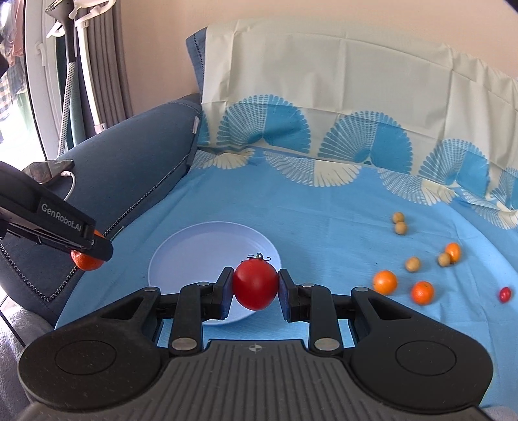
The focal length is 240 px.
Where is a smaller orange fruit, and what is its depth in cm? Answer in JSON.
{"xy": [453, 252], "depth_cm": 34.6}
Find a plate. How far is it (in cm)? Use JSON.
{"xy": [194, 246], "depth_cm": 39.2}
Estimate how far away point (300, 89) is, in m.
0.56
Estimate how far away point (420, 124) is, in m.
0.51
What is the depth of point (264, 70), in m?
0.56
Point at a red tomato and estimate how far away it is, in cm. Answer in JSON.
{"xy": [256, 284], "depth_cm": 12.4}
